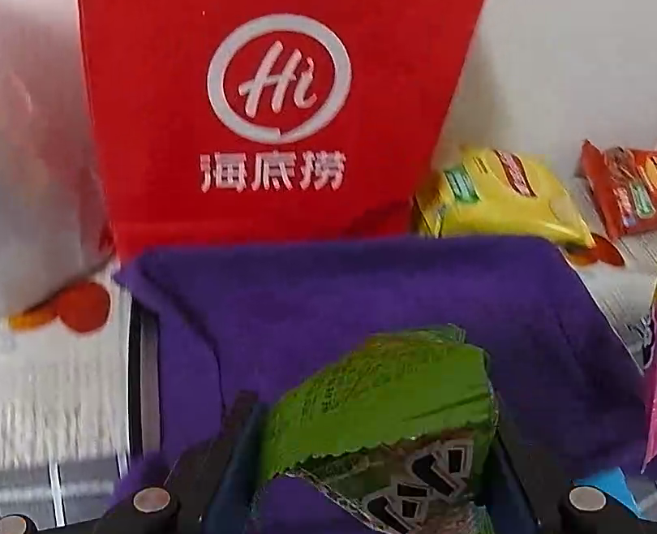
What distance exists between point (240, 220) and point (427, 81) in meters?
0.156

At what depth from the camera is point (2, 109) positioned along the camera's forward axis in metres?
0.243

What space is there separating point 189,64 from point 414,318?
0.231 m

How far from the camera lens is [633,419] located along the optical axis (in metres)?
0.287

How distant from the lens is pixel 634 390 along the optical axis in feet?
0.952

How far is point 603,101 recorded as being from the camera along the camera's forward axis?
1.691 feet

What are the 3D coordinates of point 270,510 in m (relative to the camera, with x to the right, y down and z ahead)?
(-0.034, 0.132, 0.249)

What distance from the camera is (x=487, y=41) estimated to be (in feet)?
1.413

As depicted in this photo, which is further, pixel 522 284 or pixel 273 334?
pixel 522 284

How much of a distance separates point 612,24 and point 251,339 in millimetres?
494

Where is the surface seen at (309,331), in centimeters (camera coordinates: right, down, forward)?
(-1.3, 4.4, 34.0)

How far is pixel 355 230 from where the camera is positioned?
1.216ft

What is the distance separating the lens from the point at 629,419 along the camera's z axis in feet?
0.946

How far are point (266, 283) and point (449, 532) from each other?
27.2 centimetres

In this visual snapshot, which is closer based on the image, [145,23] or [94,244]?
[145,23]

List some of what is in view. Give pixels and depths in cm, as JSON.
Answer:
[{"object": "red Haidilao paper bag", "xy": [280, 62], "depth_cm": 26.7}, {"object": "green snack packet", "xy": [385, 428], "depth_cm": 8.5}, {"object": "purple cloth", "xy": [377, 298], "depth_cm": 36.6}]

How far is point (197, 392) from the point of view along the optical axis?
0.290 m

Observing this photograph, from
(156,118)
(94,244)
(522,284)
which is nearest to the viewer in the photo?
(156,118)
